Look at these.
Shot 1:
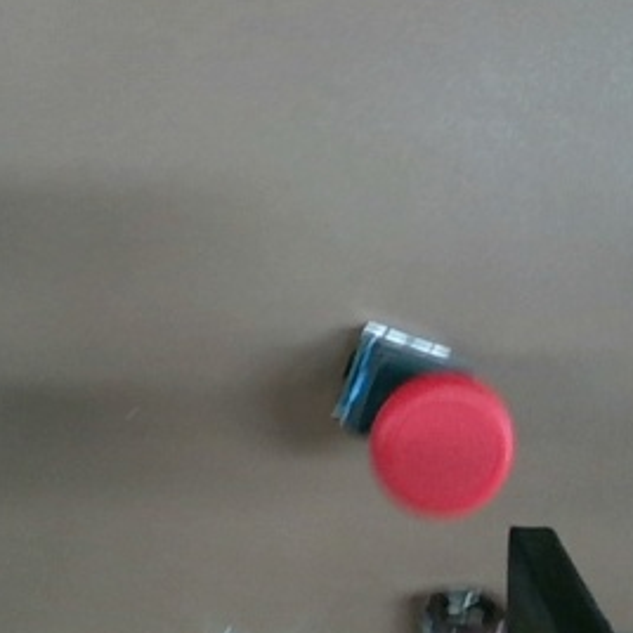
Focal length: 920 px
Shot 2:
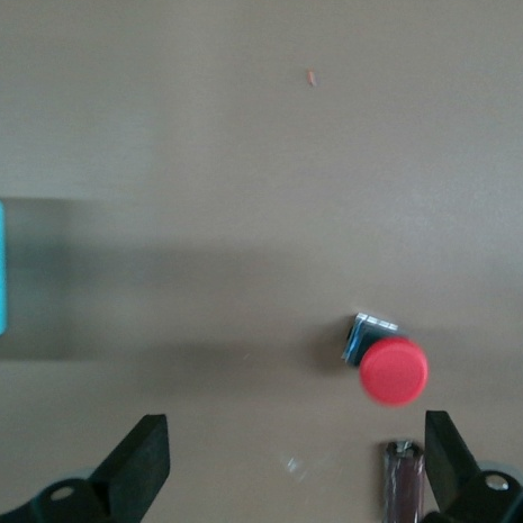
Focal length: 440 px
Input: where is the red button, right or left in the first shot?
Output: right
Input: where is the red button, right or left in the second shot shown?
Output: right
